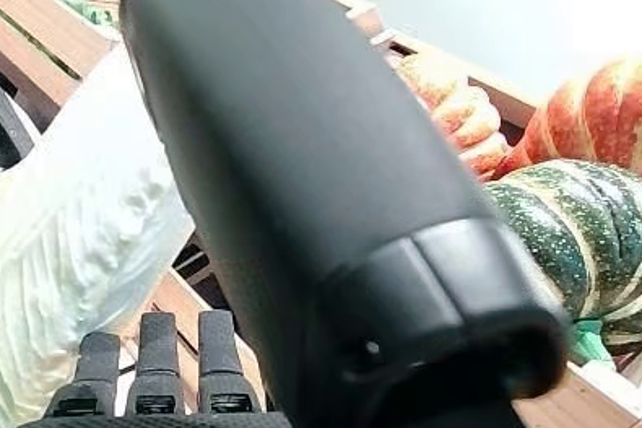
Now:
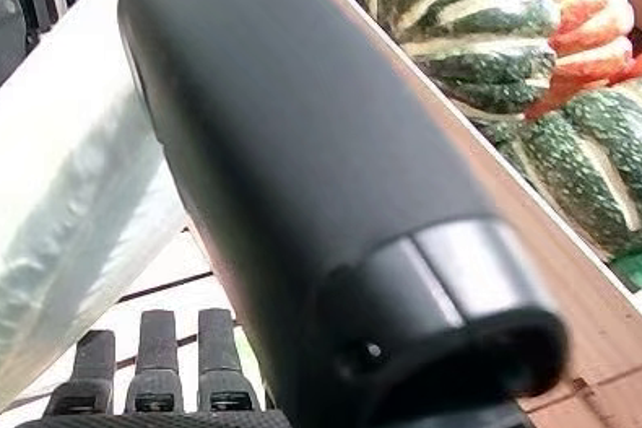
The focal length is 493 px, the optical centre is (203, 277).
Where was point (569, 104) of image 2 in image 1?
hidden
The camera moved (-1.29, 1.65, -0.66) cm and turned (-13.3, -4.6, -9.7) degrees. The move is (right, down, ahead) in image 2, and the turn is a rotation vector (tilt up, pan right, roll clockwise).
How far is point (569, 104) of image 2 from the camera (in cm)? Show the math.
In image 1: hidden, so can't triangulate
Estimated depth ~ 35.0 cm
